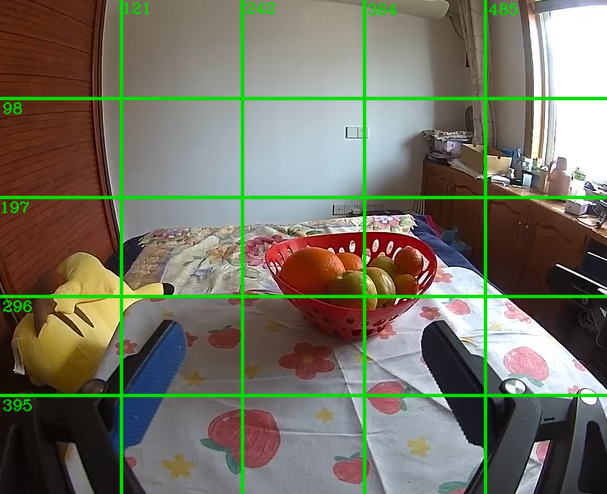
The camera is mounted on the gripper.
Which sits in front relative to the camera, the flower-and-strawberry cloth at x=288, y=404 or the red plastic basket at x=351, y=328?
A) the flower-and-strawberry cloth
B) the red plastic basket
A
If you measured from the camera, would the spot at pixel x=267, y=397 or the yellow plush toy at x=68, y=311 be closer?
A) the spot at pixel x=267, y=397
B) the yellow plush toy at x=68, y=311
A
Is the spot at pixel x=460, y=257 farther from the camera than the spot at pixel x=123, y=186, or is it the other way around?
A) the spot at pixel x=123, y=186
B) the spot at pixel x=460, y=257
A
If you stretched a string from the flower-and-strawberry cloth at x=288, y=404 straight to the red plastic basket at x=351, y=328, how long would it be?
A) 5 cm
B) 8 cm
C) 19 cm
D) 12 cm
D
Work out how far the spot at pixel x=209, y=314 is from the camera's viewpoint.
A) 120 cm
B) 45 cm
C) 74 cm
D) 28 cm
B
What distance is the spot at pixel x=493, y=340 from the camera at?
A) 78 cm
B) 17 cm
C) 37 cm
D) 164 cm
C
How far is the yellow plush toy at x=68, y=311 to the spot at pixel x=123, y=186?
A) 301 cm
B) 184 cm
B
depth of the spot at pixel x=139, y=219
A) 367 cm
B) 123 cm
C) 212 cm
C
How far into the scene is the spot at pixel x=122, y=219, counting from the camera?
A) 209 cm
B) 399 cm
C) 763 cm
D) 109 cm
A
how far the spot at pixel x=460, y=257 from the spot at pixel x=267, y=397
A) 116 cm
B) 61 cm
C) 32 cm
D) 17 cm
A
